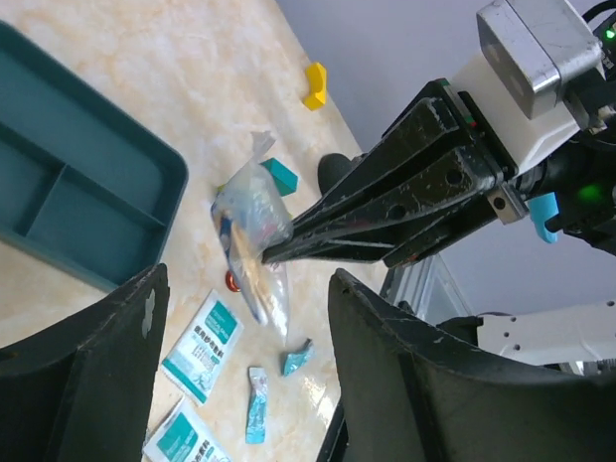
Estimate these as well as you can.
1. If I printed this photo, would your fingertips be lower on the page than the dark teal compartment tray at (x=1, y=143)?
Yes.
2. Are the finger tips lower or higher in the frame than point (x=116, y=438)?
In the frame, the finger tips appear higher than point (x=116, y=438).
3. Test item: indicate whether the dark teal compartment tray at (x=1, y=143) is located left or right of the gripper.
The dark teal compartment tray at (x=1, y=143)? left.
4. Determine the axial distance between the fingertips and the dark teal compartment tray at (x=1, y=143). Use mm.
About 185 mm, forward only.
